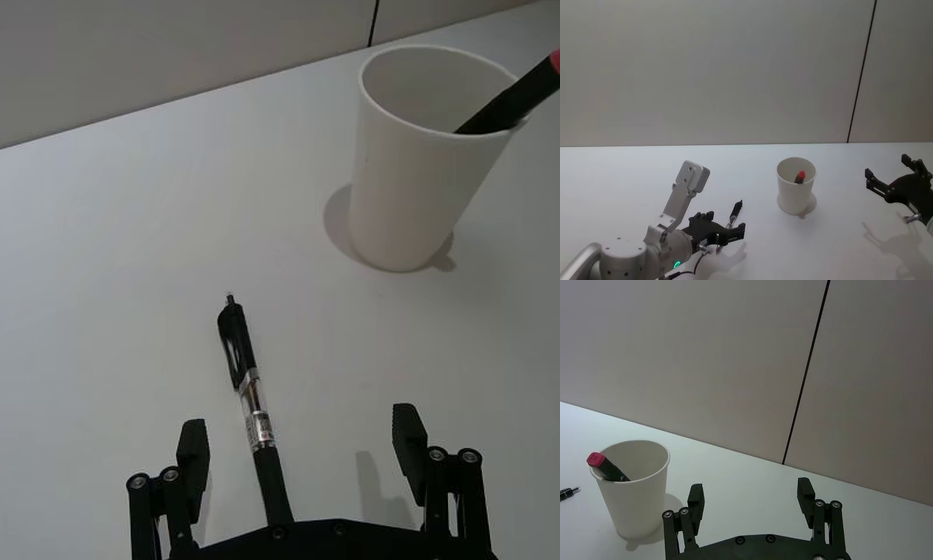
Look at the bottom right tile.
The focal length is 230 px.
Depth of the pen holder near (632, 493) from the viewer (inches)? 12.3
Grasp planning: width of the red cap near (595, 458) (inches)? 0.7
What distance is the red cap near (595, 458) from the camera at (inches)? 10.8
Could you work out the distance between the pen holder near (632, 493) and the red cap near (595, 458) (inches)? 2.8
